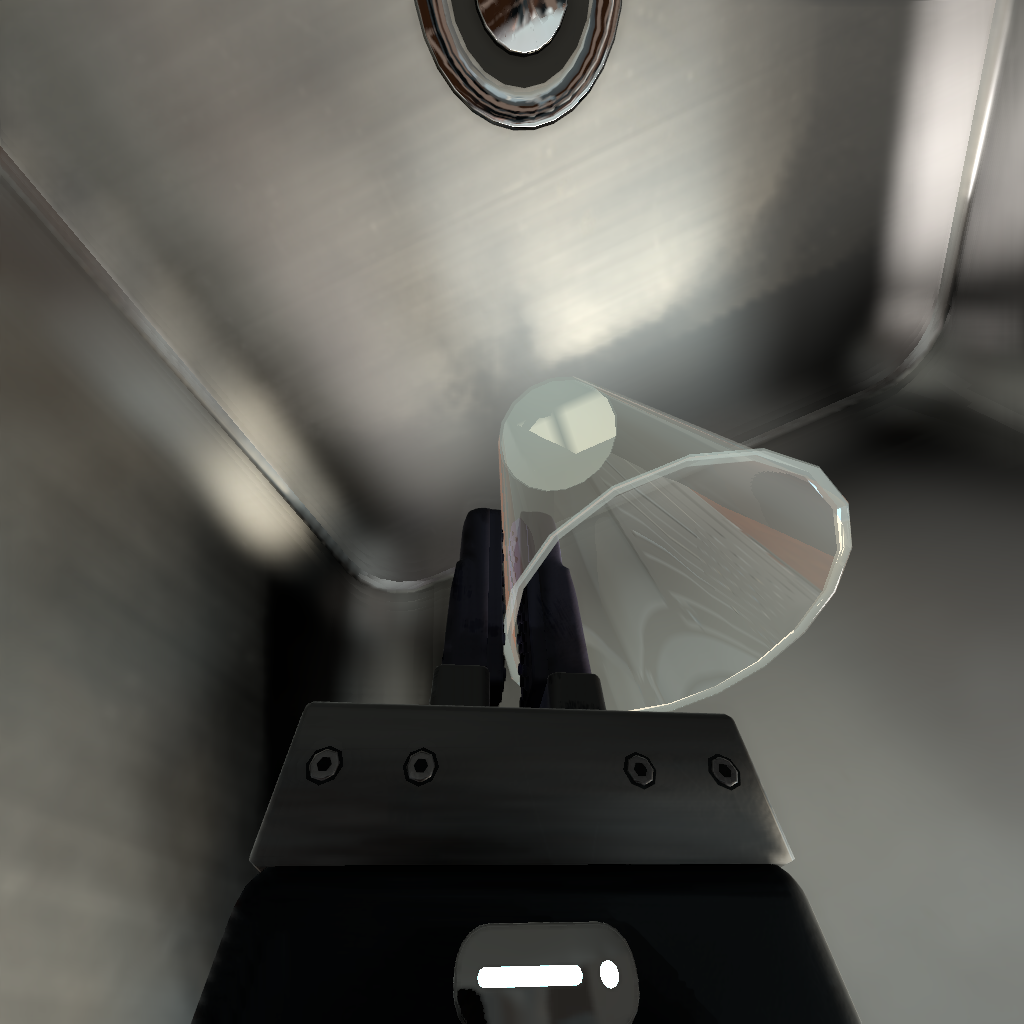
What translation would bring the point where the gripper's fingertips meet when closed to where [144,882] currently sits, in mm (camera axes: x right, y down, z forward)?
(-115, 111, 3)

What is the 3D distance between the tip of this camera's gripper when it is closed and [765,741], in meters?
0.16

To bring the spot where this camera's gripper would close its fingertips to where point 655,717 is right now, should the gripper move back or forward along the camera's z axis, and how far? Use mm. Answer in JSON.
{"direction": "back", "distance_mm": 62}

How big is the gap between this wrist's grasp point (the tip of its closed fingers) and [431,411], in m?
0.16

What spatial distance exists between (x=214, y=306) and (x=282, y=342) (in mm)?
34

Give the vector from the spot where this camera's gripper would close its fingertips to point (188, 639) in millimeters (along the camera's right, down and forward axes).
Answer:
(-136, 48, 48)

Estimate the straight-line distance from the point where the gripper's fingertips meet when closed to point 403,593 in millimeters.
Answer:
235

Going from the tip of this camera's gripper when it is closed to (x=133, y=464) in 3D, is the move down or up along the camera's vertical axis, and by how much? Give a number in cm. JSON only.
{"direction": "up", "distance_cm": 2.7}

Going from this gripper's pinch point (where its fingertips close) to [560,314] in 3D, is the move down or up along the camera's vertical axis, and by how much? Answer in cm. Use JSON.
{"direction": "up", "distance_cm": 12.4}

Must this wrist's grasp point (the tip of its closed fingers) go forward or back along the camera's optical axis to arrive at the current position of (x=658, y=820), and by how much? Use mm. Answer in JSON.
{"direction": "back", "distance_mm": 74}

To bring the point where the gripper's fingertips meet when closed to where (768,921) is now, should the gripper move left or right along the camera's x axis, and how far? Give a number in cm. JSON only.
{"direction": "right", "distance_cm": 3.1}

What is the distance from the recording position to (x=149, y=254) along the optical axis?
20.4cm

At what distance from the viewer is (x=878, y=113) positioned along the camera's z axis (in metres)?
0.23

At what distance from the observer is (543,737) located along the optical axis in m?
0.06

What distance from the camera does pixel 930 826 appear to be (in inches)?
5.93

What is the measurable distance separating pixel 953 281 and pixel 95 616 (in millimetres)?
501

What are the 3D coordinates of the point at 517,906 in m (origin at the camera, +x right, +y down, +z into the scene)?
(0.001, 0.045, 0.048)

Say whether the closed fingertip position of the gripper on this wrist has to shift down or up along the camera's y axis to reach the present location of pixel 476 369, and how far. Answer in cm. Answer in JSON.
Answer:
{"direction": "up", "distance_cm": 9.4}

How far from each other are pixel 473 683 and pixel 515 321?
22.6 centimetres

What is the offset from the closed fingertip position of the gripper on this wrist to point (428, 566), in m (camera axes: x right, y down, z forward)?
(-0.066, 0.038, 0.206)
